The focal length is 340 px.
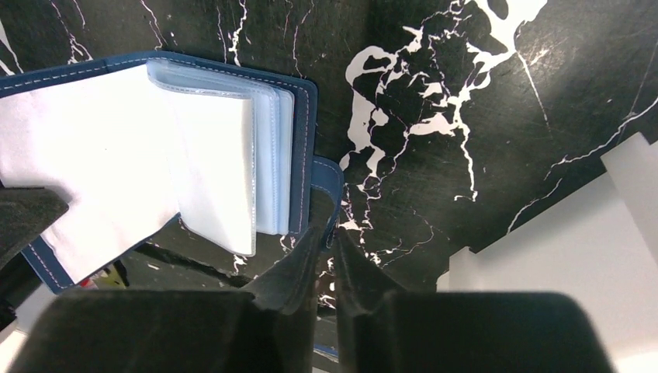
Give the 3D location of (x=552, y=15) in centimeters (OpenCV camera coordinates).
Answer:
(7.3, -5.7, 10.8)

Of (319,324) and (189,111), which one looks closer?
(189,111)

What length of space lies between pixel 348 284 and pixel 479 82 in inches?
3.73

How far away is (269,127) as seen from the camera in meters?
0.15

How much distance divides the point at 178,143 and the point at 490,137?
14.6cm

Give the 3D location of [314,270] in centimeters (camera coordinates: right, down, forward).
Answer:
(-0.4, 2.4, 10.1)

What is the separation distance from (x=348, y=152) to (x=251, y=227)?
69 millimetres

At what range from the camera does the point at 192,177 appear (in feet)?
0.58

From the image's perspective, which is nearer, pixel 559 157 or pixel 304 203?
pixel 559 157

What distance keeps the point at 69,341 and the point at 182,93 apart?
0.14 m

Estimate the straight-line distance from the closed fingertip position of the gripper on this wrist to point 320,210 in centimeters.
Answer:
5.3

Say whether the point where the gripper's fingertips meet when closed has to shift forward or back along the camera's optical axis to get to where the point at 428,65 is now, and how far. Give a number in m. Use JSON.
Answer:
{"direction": "back", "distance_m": 0.020}

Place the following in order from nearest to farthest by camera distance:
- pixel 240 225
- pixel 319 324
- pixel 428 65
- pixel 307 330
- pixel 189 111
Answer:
1. pixel 307 330
2. pixel 428 65
3. pixel 189 111
4. pixel 240 225
5. pixel 319 324

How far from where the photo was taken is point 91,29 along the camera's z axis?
15.9 centimetres

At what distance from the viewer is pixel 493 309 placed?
0.105ft

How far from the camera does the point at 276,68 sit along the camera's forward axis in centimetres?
14.7

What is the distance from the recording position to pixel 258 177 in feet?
0.57

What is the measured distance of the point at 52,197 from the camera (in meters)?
0.14

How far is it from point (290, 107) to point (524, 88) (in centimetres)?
9.4

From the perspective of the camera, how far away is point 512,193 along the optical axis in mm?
159

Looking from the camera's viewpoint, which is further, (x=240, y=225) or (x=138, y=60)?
(x=240, y=225)

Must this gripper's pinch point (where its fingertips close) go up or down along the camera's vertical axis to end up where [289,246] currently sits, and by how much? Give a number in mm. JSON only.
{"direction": "down", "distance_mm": 21}

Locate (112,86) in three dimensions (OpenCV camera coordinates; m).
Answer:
(-0.095, -0.045, 0.145)

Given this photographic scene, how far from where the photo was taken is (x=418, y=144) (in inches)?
6.09

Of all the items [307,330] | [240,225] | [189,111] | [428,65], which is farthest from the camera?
[240,225]

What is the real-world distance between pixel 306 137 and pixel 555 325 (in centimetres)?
13.9

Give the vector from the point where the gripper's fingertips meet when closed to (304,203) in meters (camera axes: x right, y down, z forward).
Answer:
(-0.012, -0.011, 0.041)
